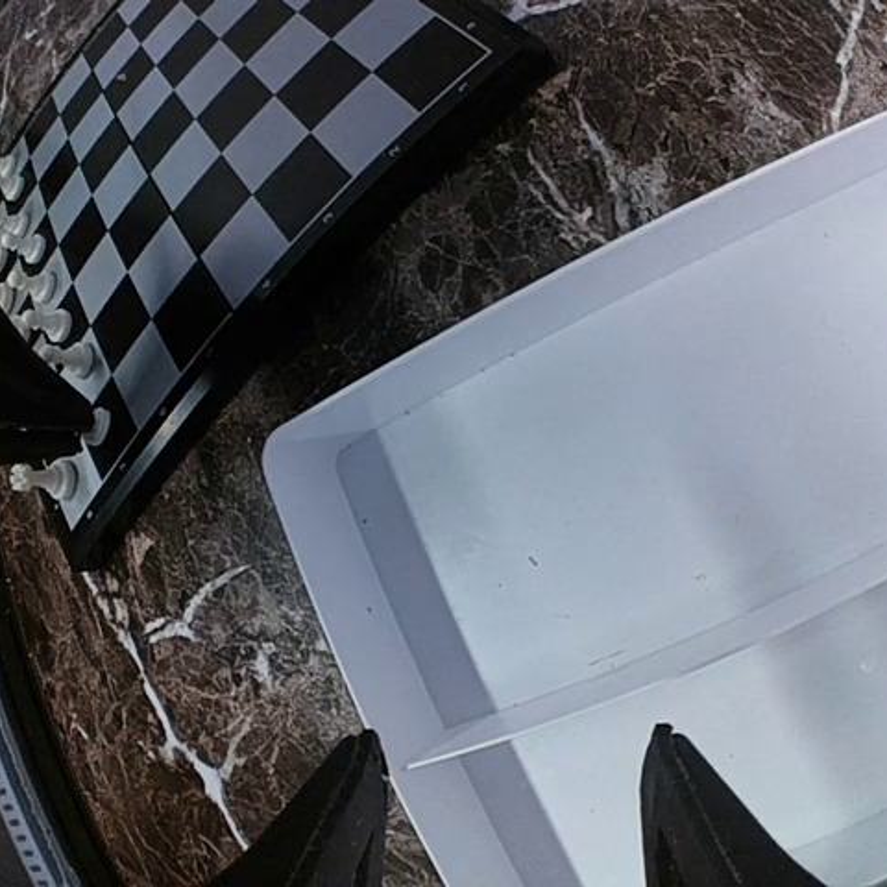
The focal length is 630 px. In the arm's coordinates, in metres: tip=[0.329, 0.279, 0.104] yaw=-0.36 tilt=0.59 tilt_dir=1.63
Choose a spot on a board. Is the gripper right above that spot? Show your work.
Board: pixel (218, 137)
Where the gripper would land: (594, 648)
Offset right in the picture ≈ -0.145 m
Offset up in the picture ≈ 0.188 m
Picture right, in the arm's axes = (cos(yaw), sin(yaw)) = (cos(-0.36), sin(-0.36)) = (0.936, -0.352)
Picture up, in the arm's axes = (-sin(yaw), cos(yaw)) = (0.352, 0.936)
Move = offset right * picture right + offset up * picture up = -0.145 * (0.936, -0.352) + 0.188 * (0.352, 0.936) = (-0.070, 0.227) m
New position = tip + move = (0.329, 0.279) + (-0.070, 0.227) = (0.259, 0.506) m
Length of the move = sqrt((-0.070)^2 + 0.227^2) = 0.238 m
Lined up (within 0.02 m)? 0.238 >= 0.02, so no
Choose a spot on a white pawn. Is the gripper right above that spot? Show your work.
White pawn: pixel (54, 322)
Where the gripper would land: (594, 648)
Offset right in the picture ≈ -0.236 m
Offset up in the picture ≈ 0.121 m
Picture right, in the arm's axes = (cos(yaw), sin(yaw)) = (cos(-0.36), sin(-0.36)) = (0.936, -0.352)
Picture up, in the arm's axes = (-sin(yaw), cos(yaw)) = (0.352, 0.936)
Move = offset right * picture right + offset up * picture up = -0.236 * (0.936, -0.352) + 0.121 * (0.352, 0.936) = (-0.178, 0.196) m
New position = tip + move = (0.329, 0.279) + (-0.178, 0.196) = (0.151, 0.475) m
Length of the move = sqrt((-0.178)^2 + 0.196^2) = 0.265 m
Lined up (within 0.02 m)? 0.265 >= 0.02, so no
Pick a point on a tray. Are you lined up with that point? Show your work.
Tray: pixel (760, 481)
Where the gripper would land: (594, 648)
Offset right in the picture ≈ 0.048 m
Offset up in the picture ≈ 0.049 m
Picture right, in the arm's axes = (cos(yaw), sin(yaw)) = (cos(-0.36), sin(-0.36)) = (0.936, -0.352)
Picture up, in the arm's axes = (-sin(yaw), cos(yaw)) = (0.352, 0.936)
Move = offset right * picture right + offset up * picture up = 0.048 * (0.936, -0.352) + 0.049 * (0.352, 0.936) = (0.062, 0.029) m
New position = tip + move = (0.329, 0.279) + (0.062, 0.029) = (0.391, 0.308) m
Length of the move = sqrt(0.062^2 + 0.029^2) = 0.068 m
Lined up (within 0.02 m)? 0.068 >= 0.02, so no
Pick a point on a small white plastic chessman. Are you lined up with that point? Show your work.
Small white plastic chessman: pixel (58, 479)
Where the gripper would land: (594, 648)
Offset right in the picture ≈ -0.221 m
Offset up in the picture ≈ 0.049 m
Picture right, in the arm's axes = (cos(yaw), sin(yaw)) = (cos(-0.36), sin(-0.36)) = (0.936, -0.352)
Picture up, in the arm's axes = (-sin(yaw), cos(yaw)) = (0.352, 0.936)
Move = offset right * picture right + offset up * picture up = -0.221 * (0.936, -0.352) + 0.049 * (0.352, 0.936) = (-0.190, 0.124) m
New position = tip + move = (0.329, 0.279) + (-0.190, 0.124) = (0.139, 0.403) m
Length of the move = sqrt((-0.190)^2 + 0.124^2) = 0.227 m
Lined up (within 0.02 m)? 0.227 >= 0.02, so no
